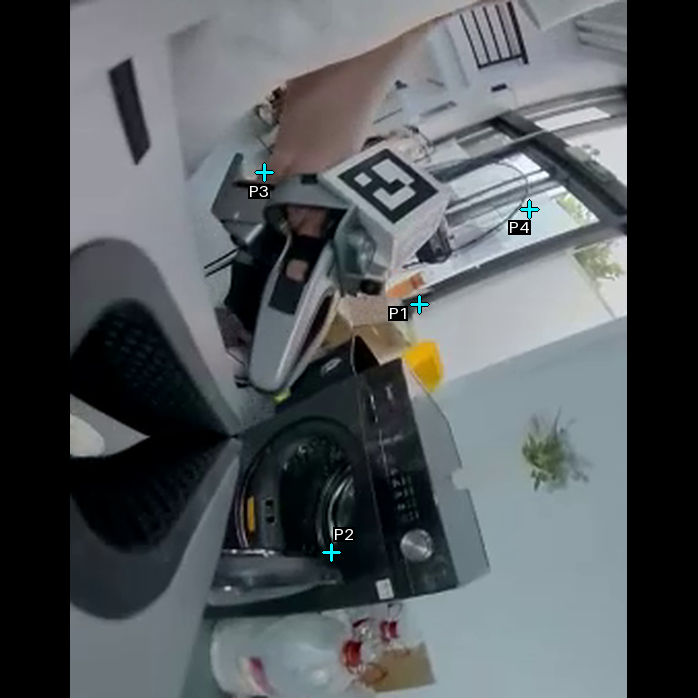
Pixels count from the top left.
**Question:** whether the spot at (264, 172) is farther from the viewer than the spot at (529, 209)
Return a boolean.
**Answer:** false

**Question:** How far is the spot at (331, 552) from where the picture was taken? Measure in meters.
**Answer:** 0.61 m

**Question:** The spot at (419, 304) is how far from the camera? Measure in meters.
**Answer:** 2.34 m

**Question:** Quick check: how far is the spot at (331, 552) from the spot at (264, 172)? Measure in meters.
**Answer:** 0.69 m

